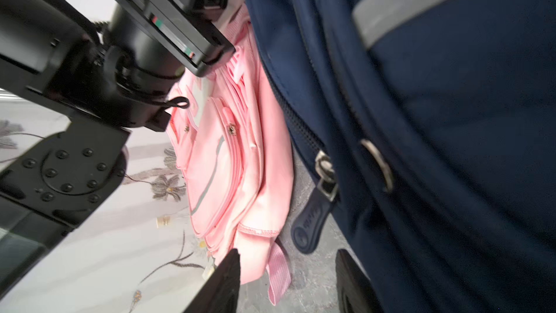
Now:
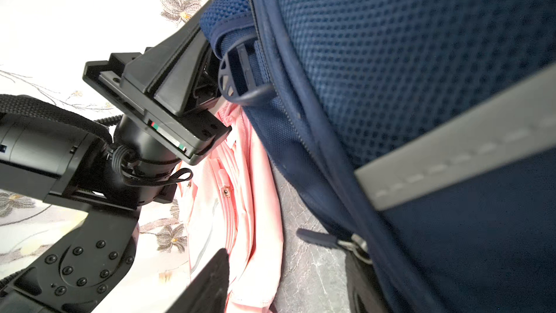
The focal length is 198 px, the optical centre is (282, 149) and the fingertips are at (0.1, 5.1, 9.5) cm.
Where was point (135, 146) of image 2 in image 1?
[130, 50]
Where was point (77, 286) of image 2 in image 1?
[65, 192]
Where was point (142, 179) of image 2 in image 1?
[137, 94]
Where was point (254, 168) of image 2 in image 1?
[263, 102]
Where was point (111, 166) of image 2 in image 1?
[100, 72]
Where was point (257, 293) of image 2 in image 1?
[265, 224]
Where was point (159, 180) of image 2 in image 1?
[155, 99]
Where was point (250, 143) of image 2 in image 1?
[259, 78]
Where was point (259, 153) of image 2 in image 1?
[268, 88]
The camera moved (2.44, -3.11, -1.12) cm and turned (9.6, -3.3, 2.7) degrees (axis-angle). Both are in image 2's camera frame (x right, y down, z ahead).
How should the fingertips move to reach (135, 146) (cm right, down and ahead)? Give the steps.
Same point in image 1: (130, 50)
Lens distortion: small, but non-square pixels can throw off triangulation
Estimated depth ~ 16.4 cm
Right of the camera = (x - centre x) * depth / focal length = (135 - 282) * 16.4 / 198 = -12.2 cm
Down from the camera = (y - centre y) * depth / focal length = (146 - 149) * 16.4 / 198 = -0.2 cm
Offset = (right, down, depth) - fingertips = (-12.2, -0.2, 16.4) - (0.1, 5.1, 9.5) = (-12.3, -5.3, 6.9) cm
Between the fingers? no
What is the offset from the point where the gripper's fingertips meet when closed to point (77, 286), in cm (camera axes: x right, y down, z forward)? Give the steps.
Same point in image 1: (65, 192)
Lens distortion: small, but non-square pixels can throw off triangulation
Estimated depth ~ 14.9 cm
Right of the camera ~ -15.5 cm
Down from the camera ~ 9.7 cm
Offset = (right, down, depth) - fingertips = (-15.5, 9.7, 14.9) - (0.1, 5.1, 9.5) = (-15.6, 4.6, 5.4) cm
Between the fingers? no
